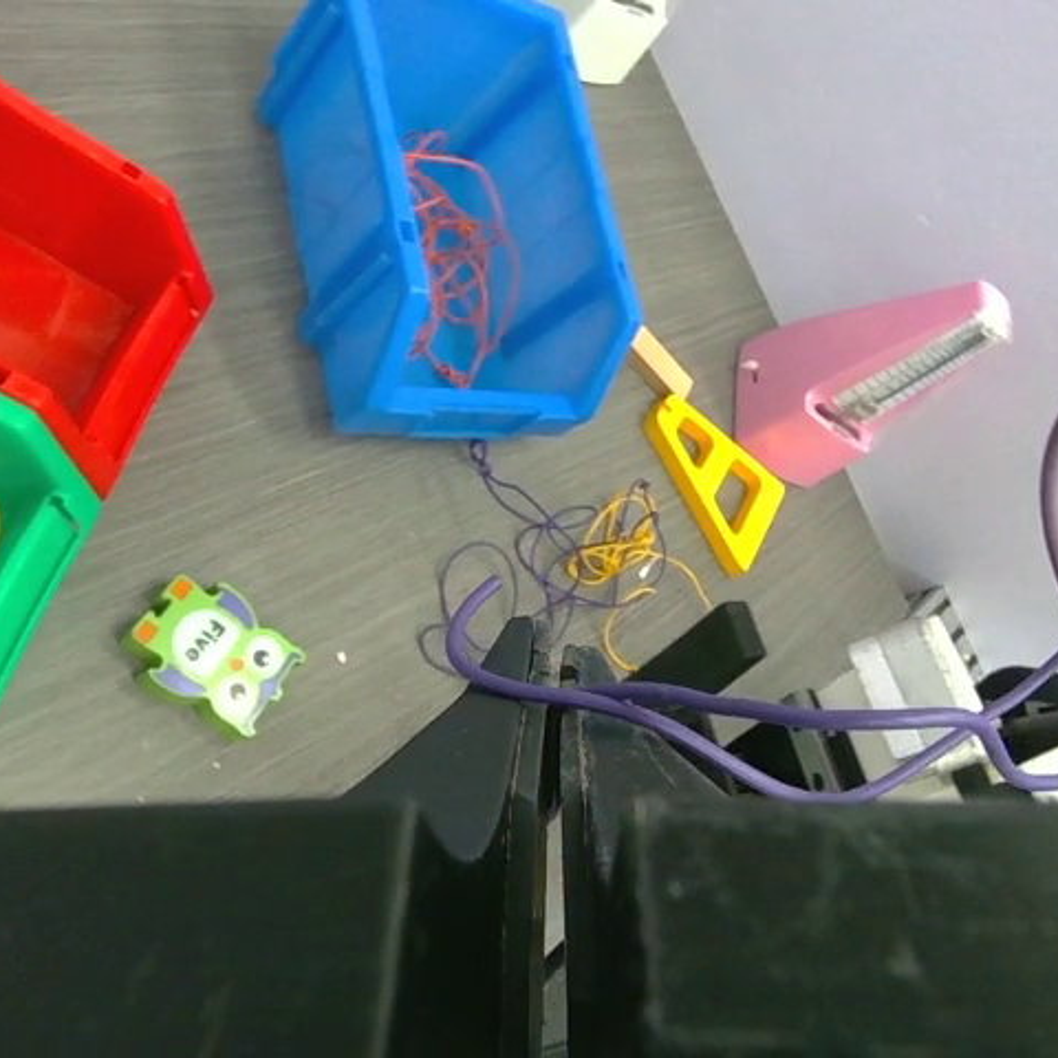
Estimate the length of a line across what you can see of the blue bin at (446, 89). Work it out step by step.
True size: about 17.4 cm
Edge pixels: (298, 242), (606, 185)
Size in pixels = sqrt((606 - 298)^2 + (242 - 185)^2) = 313 px
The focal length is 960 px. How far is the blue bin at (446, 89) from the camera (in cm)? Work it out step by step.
Distance = focal length * true size / size in pixels = 960 * 17.4 / 313 = 53.4 cm
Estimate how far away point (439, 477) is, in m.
0.550
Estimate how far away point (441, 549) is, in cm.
53.7
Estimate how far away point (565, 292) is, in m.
0.560
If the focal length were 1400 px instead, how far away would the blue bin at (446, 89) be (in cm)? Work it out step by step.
Distance = focal length * true size / size in pixels = 1400 * 17.4 / 313 = 77.8 cm
